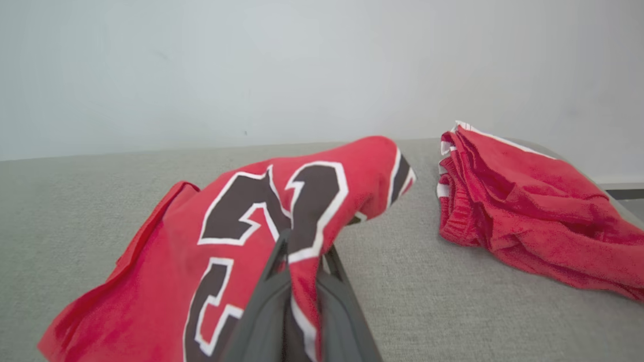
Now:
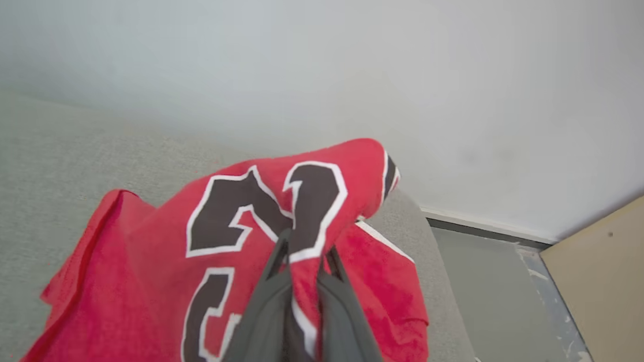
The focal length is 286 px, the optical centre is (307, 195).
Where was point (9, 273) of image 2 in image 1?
hidden
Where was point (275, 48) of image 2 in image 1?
[366, 64]
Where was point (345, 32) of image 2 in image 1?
[423, 30]
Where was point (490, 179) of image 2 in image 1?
[612, 130]
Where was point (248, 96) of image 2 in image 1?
[349, 112]
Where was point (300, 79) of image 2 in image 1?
[391, 83]
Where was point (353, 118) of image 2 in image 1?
[446, 105]
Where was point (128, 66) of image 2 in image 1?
[257, 115]
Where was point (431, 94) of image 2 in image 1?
[517, 58]
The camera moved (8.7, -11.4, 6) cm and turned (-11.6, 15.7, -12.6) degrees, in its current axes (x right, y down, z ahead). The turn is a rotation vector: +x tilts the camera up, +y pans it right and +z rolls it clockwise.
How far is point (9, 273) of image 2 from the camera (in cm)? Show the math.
Same point in image 1: hidden, so can't triangulate
Estimated depth ≈ 19.0 cm
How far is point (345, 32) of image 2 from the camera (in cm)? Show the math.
Same point in image 1: (423, 30)
Lens distortion: small
Without the rotation = (423, 30) rotated by (11.6, -15.7, 12.6) degrees = (389, -14)
Disparity in y = -14 - 32 = -46 px
Pixels from centre = -14 - 195 = -209 px
Depth = (focal length * move down - pixels from centre * move ahead) / disparity = (286 * (-11.4) - (-209) * 6) / (-46) = (-3260.4 - (-1254)) / (-46) = -2006.4 / (-46) = 43.6 cm
